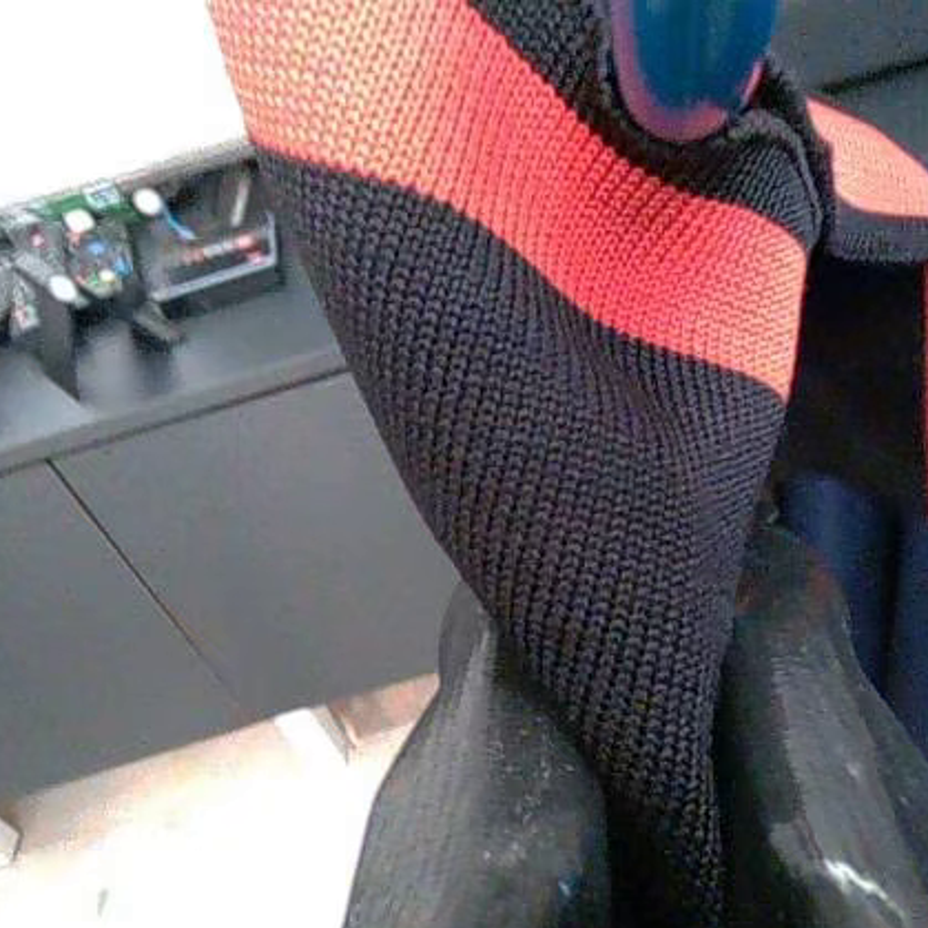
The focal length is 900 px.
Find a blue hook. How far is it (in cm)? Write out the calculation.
Position in the image: (687, 56)
Endpoints: (616, 70), (758, 70)
Span in the image = 758 - 616 = 142 px
Actual span ~ 1.0 cm
Depth = focal length * actual span / span in the image = 900 * 1.0 / 142 = 6.3 cm
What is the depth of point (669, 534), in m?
0.062
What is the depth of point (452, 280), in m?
0.061
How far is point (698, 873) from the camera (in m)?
0.062
